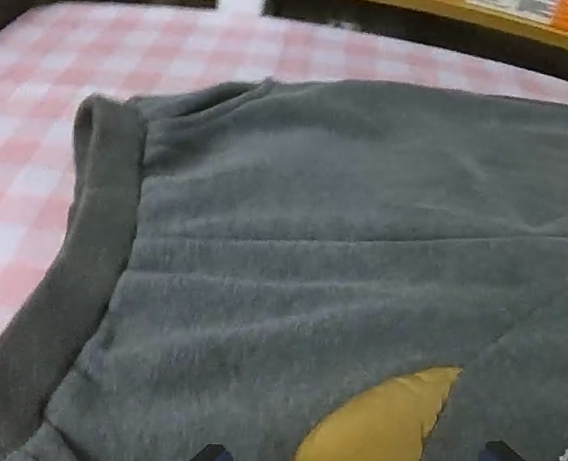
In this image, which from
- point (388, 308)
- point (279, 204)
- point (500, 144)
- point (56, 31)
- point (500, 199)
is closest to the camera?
point (388, 308)

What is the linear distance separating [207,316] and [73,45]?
12.95 inches

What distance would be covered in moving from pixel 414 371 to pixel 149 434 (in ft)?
0.340

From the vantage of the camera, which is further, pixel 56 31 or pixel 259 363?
pixel 56 31

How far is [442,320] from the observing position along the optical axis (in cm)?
24.3

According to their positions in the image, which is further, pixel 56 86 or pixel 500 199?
pixel 56 86

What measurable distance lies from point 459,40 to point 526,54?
0.080 metres

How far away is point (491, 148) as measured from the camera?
1.235ft

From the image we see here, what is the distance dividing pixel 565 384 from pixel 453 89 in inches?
10.25

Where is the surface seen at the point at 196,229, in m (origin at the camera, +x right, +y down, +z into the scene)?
(-0.039, -0.001, 0.265)

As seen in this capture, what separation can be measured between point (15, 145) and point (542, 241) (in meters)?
0.306

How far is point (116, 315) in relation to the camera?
0.232 metres

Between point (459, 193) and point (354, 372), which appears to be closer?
point (354, 372)

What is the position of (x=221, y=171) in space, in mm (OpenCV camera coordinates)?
(-31, -29, 293)

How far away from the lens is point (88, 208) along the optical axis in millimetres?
260

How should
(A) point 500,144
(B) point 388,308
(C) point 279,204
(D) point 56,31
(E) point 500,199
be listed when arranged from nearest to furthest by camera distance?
(B) point 388,308 → (C) point 279,204 → (E) point 500,199 → (A) point 500,144 → (D) point 56,31

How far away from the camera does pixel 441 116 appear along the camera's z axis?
39.2cm

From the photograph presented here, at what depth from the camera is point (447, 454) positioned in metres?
0.202

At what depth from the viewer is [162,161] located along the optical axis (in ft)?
0.998

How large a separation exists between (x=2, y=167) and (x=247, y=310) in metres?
0.194

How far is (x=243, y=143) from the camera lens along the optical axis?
329 millimetres

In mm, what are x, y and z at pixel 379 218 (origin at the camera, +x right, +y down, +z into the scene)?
(44, -6, 279)

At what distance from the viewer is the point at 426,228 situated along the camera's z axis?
277mm
